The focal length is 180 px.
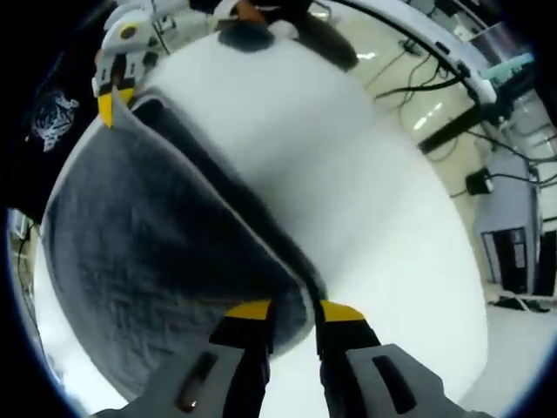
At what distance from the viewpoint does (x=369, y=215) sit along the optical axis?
15.6cm

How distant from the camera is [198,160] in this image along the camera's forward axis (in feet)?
0.456

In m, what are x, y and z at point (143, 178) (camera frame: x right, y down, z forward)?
(-0.124, -0.033, 0.115)

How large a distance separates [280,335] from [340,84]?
0.871 feet

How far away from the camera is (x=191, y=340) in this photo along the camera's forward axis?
0.343 ft

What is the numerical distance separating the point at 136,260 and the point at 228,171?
11.2 centimetres

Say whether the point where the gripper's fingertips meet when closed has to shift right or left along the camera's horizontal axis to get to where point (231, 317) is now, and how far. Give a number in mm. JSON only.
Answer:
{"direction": "left", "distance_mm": 42}

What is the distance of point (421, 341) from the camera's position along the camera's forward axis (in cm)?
14.8

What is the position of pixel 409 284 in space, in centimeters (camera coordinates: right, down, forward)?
(12.3, 6.9, 15.4)

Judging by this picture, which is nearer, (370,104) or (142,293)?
(142,293)

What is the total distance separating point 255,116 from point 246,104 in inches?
0.74

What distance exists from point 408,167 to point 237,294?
21.1cm

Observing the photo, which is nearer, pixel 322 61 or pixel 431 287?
pixel 431 287

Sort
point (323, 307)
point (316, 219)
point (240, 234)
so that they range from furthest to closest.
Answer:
point (316, 219) → point (240, 234) → point (323, 307)

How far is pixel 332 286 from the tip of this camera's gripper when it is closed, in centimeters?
2.7

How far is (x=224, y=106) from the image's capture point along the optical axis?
0.497 ft

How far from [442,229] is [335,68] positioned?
25.1cm

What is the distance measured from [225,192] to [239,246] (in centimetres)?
4.5

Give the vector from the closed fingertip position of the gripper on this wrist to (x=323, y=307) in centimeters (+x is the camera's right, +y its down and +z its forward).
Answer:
(0.8, -0.1, -2.8)

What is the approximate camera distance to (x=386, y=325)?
144 millimetres

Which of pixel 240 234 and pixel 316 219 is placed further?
pixel 316 219

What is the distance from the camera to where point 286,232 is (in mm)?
142

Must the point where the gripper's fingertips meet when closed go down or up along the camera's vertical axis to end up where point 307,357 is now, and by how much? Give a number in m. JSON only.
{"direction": "down", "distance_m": 0.070}

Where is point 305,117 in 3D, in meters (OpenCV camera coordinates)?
(0.015, -0.099, 0.161)

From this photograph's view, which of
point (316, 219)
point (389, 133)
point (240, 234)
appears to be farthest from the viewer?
point (389, 133)

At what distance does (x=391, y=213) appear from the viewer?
16.0 cm

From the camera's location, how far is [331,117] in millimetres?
165
